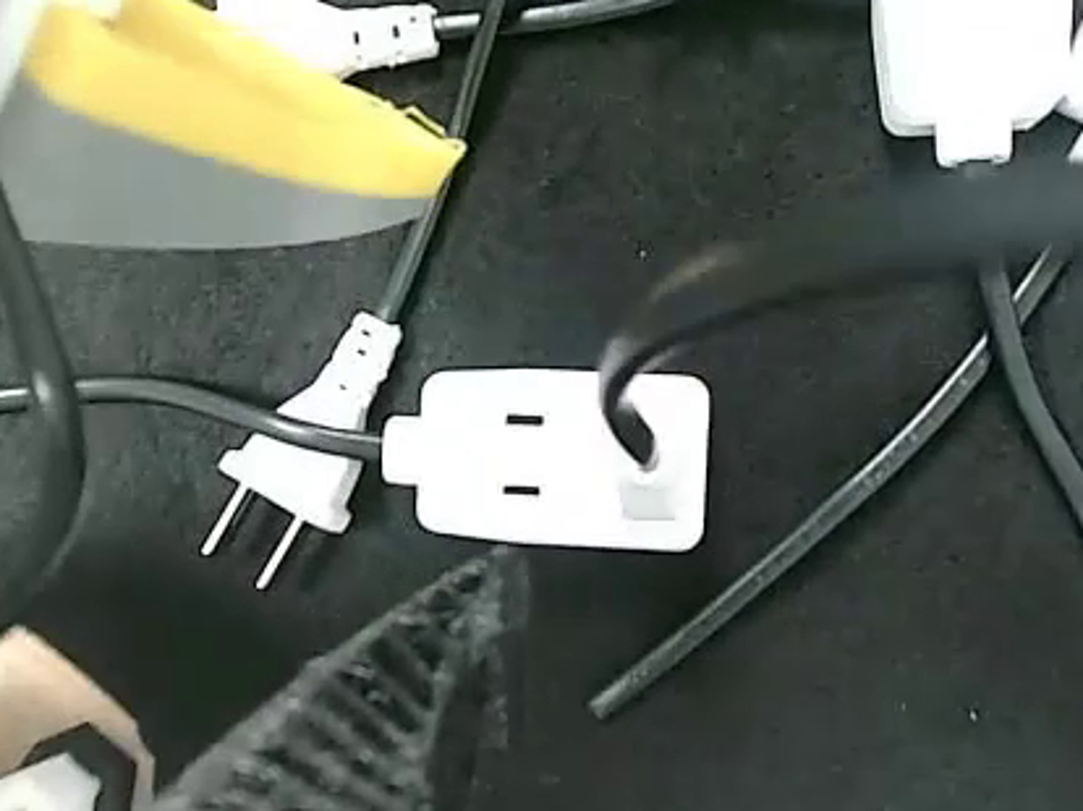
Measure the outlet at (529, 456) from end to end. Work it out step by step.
Physical span ~ 5.7 cm
Edge pixels: (382, 449), (706, 466)
Apparent span = sqrt((706 - 382)**2 + (466 - 449)**2) = 324 px
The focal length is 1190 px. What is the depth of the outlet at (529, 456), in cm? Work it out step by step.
Depth = focal length * physical span / apparent span = 1190 * 5.7 / 324 = 20.9 cm
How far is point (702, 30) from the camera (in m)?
0.214
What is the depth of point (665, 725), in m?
0.217
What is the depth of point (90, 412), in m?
0.230
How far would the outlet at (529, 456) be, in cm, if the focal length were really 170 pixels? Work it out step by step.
Depth = focal length * physical span / apparent span = 170 * 5.7 / 324 = 3.0 cm
